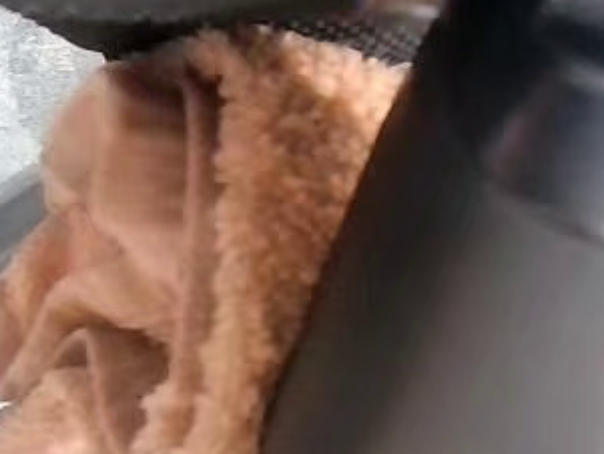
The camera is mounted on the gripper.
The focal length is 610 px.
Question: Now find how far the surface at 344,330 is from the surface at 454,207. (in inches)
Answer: 0.8 inches.

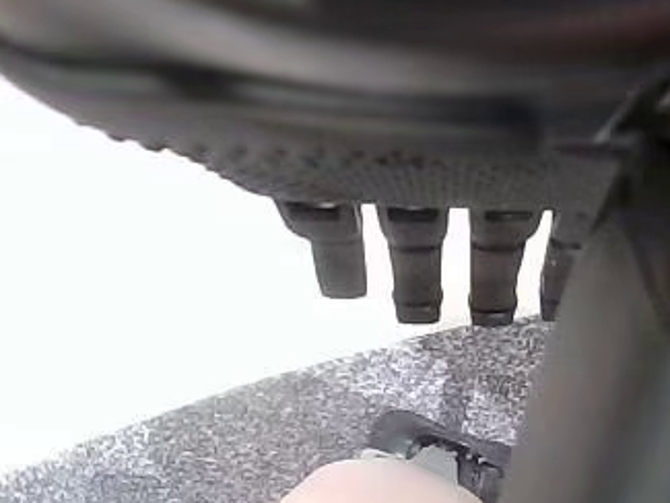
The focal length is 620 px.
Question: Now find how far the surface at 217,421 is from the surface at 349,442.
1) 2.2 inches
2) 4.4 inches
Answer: 2

